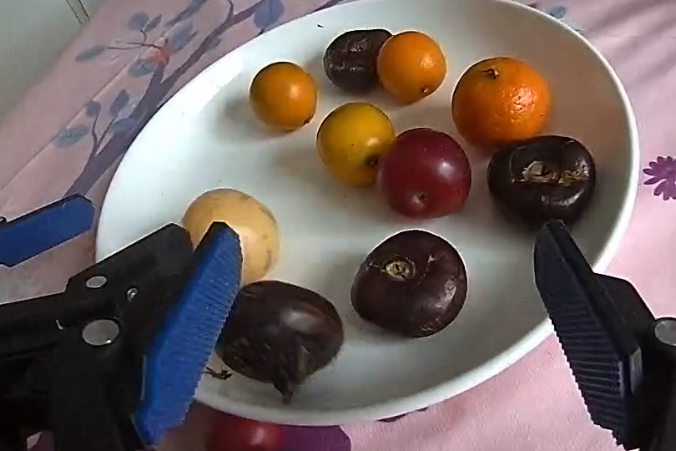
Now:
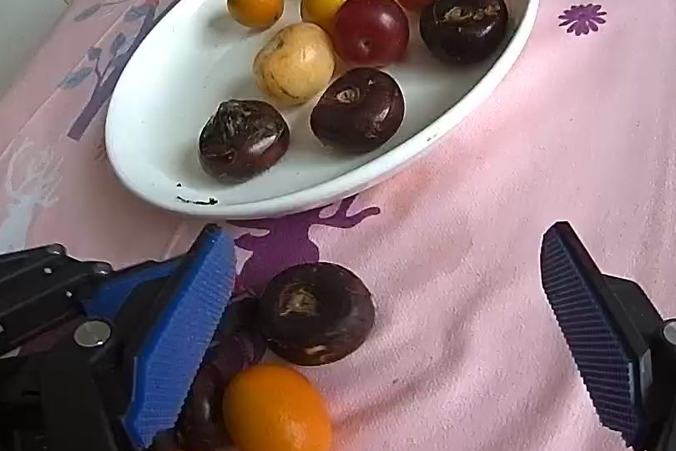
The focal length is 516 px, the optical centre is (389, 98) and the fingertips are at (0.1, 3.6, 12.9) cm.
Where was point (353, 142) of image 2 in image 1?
[403, 330]
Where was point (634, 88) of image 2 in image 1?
out of view
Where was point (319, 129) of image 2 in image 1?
[363, 309]
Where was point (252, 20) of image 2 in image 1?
[278, 121]
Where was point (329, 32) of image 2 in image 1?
[374, 171]
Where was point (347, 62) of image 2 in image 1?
[397, 214]
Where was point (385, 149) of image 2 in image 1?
[443, 349]
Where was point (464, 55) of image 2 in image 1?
[541, 226]
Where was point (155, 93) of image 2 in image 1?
[158, 194]
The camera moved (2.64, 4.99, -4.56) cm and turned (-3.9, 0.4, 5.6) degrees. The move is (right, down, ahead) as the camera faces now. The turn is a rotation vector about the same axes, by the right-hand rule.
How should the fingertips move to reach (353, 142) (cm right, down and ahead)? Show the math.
Match in image 1: (403, 330)
Lens distortion: too large to triangulate
Estimated depth ~ 21.9 cm
Right of the camera = (x - centre x) * depth / focal length = (353 - 389) * 21.9 / 516 = -1.5 cm
Down from the camera = (y - centre y) * depth / focal length = (142 - 98) * 21.9 / 516 = 1.9 cm
From the fingertips = (right, down, depth) - fingertips = (-1.5, 1.9, 21.9) - (0.1, 3.6, 12.9) = (-1.6, -1.7, 9.0) cm
Between the fingers? no
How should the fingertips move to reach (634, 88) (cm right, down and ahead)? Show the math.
Match in image 1: out of view, so can't triangulate
Estimated depth ~ 21.0 cm
Right of the camera ~ 10.9 cm
Down from the camera ~ -0.4 cm
From the fingertips = (right, down, depth) - fingertips = (10.9, -0.4, 21.0) - (0.1, 3.6, 12.9) = (10.8, -4.0, 8.1) cm
Between the fingers? no
